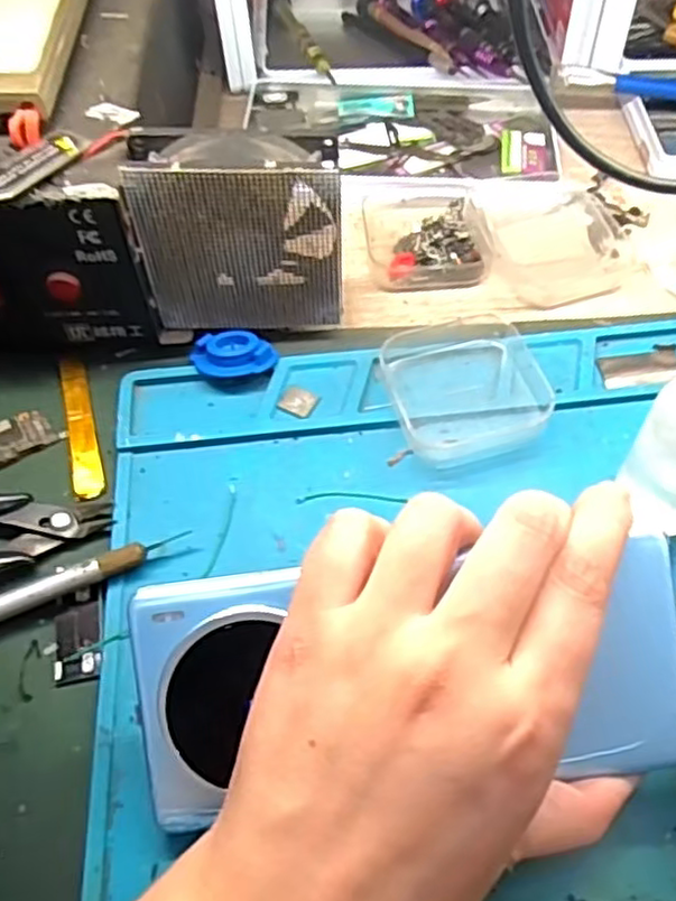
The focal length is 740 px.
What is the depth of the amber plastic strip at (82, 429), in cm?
31.2
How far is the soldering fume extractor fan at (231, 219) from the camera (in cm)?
31.1
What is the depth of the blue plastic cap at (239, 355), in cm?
32.6
